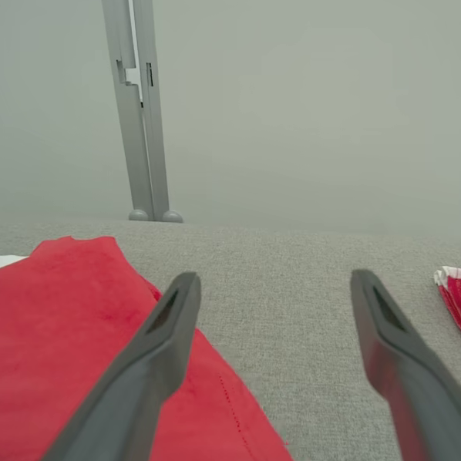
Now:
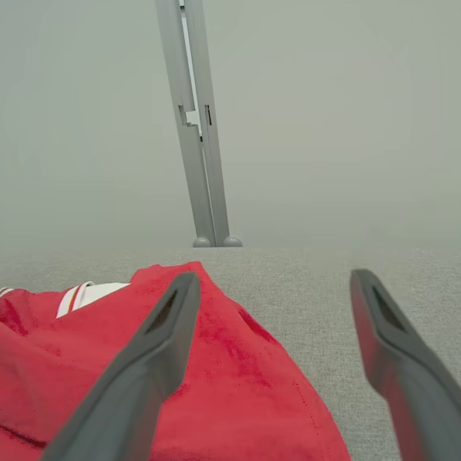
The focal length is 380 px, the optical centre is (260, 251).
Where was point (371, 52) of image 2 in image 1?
[328, 25]
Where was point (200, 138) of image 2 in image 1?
[140, 102]
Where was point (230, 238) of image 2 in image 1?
[170, 213]
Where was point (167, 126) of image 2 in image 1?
[103, 83]
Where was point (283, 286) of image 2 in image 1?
[210, 269]
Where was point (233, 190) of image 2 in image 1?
[175, 160]
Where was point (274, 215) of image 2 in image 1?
[217, 191]
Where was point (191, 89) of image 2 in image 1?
[132, 44]
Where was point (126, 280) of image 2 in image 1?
[27, 252]
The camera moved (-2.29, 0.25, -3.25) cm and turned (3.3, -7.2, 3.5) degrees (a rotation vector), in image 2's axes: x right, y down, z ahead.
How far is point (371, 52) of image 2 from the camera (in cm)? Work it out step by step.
In image 1: (328, 25)
Lens distortion: small
Corrected for the turn = (328, 25) rotated by (-3.3, 7.2, -3.5) degrees = (362, 43)
Disparity in x = 362 - 371 = -9 px, too small to triangulate
Estimated depth ≈ 61.3 cm
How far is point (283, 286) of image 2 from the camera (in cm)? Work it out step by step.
In image 1: (210, 269)
Lens distortion: small
Corrected for the turn = (210, 269) rotated by (-3.3, 7.2, -3.5) degrees = (260, 292)
Disparity in x = 260 - 283 = -23 px
Pixels from centre = 260 - 260 = 0 px
Depth = (focal length * move right - pixels from centre * move ahead) / disparity = (380 * (-2.29) - 0 * (-3.25)) / (-23) = (-870.2 - 0) / (-23) = -870.2 / (-23) = 37.8 cm
